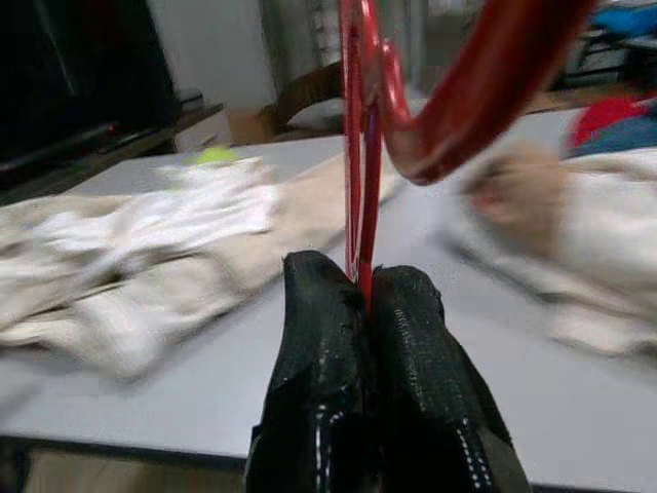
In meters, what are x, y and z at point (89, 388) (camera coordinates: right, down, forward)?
(-0.161, 0.098, 0.276)

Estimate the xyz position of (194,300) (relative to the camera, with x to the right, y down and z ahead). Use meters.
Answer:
(-0.105, 0.044, 0.320)

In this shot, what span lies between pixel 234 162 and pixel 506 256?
13.75 inches

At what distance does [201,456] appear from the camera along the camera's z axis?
222 mm

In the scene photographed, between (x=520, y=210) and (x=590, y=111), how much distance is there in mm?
364

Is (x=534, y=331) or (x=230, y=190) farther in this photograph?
(x=230, y=190)

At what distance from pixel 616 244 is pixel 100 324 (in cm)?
33.0

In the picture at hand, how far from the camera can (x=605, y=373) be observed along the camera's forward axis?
0.715 feet

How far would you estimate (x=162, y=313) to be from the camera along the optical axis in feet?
1.00

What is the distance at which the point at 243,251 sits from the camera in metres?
0.36

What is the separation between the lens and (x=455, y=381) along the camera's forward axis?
60 millimetres

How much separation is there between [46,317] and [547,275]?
0.35 metres

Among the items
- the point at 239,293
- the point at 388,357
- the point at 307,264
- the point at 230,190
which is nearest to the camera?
the point at 388,357

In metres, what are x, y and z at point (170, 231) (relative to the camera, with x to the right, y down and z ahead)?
(-0.145, -0.011, 0.376)

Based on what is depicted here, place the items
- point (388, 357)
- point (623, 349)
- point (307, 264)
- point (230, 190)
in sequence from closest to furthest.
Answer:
point (388, 357) < point (307, 264) < point (623, 349) < point (230, 190)

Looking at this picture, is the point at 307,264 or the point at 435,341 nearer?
the point at 435,341

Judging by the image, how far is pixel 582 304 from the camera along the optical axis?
0.831ft

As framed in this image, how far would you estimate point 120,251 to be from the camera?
347mm

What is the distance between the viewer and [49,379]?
0.952 feet

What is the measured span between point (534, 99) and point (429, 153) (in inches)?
0.68

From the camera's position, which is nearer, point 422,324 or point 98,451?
point 422,324

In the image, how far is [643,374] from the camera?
21.4 cm

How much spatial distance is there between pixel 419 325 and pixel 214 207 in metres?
0.38
